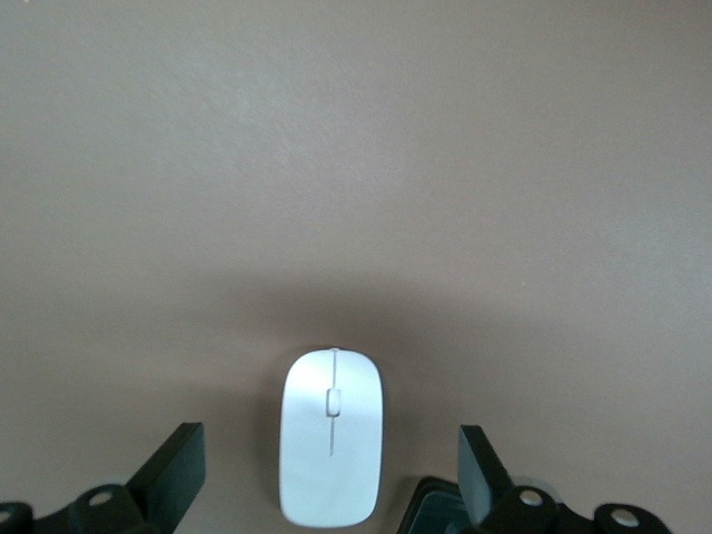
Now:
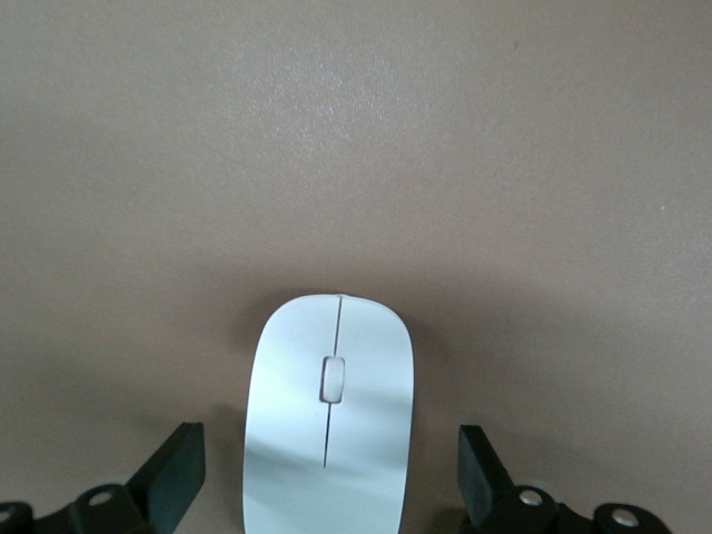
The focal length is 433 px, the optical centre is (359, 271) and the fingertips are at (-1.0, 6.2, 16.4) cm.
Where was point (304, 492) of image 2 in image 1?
[318, 474]
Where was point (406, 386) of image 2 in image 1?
[378, 404]
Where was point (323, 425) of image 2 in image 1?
[328, 430]
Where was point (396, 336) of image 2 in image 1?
[371, 374]
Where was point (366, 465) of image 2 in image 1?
[357, 453]
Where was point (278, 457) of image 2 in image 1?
[301, 453]
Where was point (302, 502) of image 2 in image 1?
[317, 479]
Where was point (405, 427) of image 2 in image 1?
[379, 428]
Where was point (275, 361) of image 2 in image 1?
[296, 393]
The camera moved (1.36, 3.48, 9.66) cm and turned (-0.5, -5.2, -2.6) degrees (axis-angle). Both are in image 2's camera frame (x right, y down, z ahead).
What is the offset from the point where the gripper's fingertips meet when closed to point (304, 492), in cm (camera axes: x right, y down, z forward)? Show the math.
Match in image 1: (318, 474)
Lens distortion: small
With the camera's turn undone = (318, 474) rotated by (0.5, 5.2, 2.6) degrees = (349, 467)
Shift in x = 349 − 304 = 45 px
Pixels from centre = 349 − 359 = -10 px
Depth = (focal length × move right − pixels from centre × move ahead) / shift = (433 × 1.36 − (-10) × 9.66) / 45 = (588.88 − (-96.6)) / 45 = 685.48 / 45 = 15.2 cm
Right of the camera = (x − centre x) × depth / focal length = (304 − 359) × 15.2 / 433 = -1.9 cm
Down from the camera = (y − centre y) × depth / focal length = (492 − 271) × 15.2 / 433 = 7.8 cm
From the fingertips = (right, down, depth) − fingertips = (-1.9, 7.8, 15.2) − (-1.0, 6.2, 16.4) = (-0.9, 1.6, -1.2) cm
If I closed now, would that point be between the fingertips? maybe
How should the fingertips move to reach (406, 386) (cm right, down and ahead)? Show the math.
Match in image 1: (378, 404)
Lens distortion: small, but the point shifts too little to triangulate reliably
Estimated depth ≈ 15.2 cm
Right of the camera = (x − centre x) × depth / focal length = (406 − 359) × 15.2 / 433 = 1.6 cm
Down from the camera = (y − centre y) × depth / focal length = (386 − 271) × 15.2 / 433 = 4.0 cm
From the fingertips = (right, down, depth) − fingertips = (1.6, 4.0, 15.2) − (-1.0, 6.2, 16.4) = (2.6, -2.2, -1.2) cm
If I closed now, would that point be between the fingertips? no
